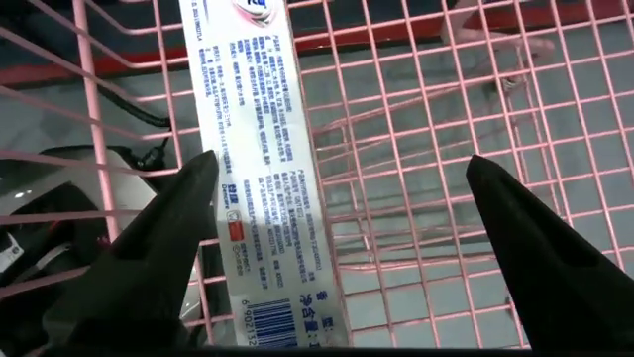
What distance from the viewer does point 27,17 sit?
0.74 meters

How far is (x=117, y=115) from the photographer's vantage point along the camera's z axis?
2.540 ft

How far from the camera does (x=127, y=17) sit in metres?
0.74

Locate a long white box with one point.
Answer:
(260, 169)
